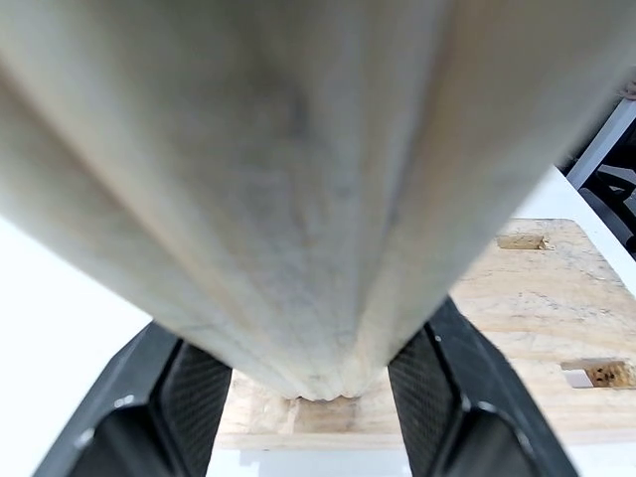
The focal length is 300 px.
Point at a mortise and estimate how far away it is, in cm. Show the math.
Location: (583, 373)
Endpoints: (598, 359), (598, 387)
Size in pixels = 387 - 359 = 28 px
Actual size ≈ 1.1 cm
Distance from the camera = focal length * actual size / size in pixels = 300 * 1.1 / 28 = 11.8 cm
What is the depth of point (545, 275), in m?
0.158
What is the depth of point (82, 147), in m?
0.034
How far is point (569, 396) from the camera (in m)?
0.118
